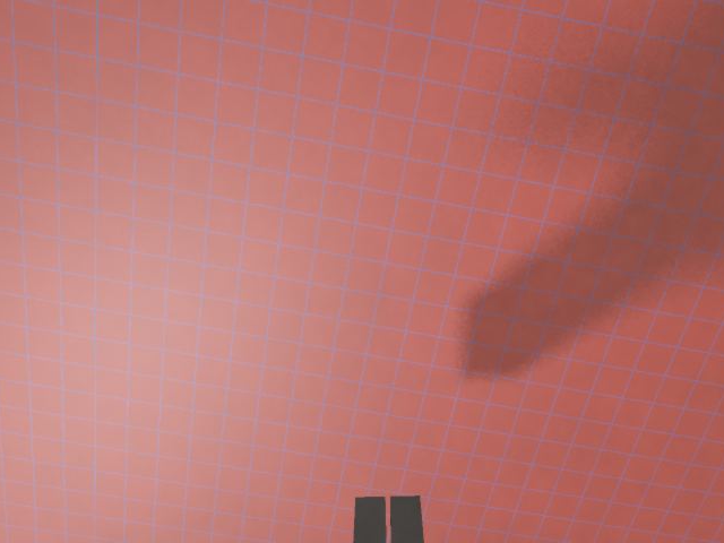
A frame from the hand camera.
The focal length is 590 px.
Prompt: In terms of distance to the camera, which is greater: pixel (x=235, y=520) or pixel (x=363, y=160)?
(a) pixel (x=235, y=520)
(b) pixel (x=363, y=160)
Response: a

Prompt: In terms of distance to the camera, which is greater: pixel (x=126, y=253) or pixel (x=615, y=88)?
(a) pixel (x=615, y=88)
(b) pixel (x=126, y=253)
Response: b

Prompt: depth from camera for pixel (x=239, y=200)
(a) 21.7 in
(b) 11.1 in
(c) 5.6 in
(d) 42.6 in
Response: c

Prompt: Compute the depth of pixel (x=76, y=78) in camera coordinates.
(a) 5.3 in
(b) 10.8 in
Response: a

